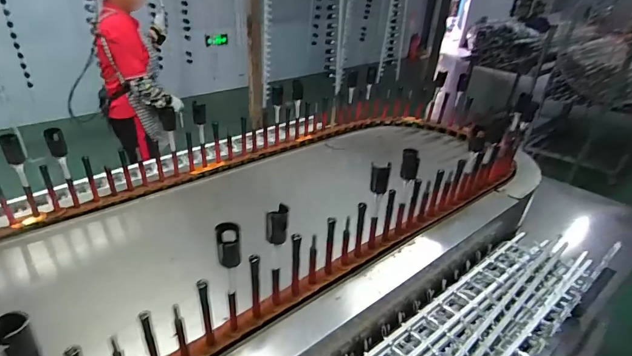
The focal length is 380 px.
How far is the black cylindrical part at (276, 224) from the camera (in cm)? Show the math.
Opposite edges: (279, 204), (276, 246)
Actual size ~ 7.6 cm
Apparent size = sqrt((279 - 276)**2 + (246 - 204)**2) = 42 px
Depth = focal length * actual size / apparent size = 380 * 7.6 / 42 = 68.8 cm
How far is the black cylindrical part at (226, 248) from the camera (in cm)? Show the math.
Opposite edges: (227, 221), (229, 269)
Actual size ~ 7.9 cm
Apparent size = sqrt((229 - 227)**2 + (269 - 221)**2) = 48 px
Depth = focal length * actual size / apparent size = 380 * 7.9 / 48 = 62.5 cm
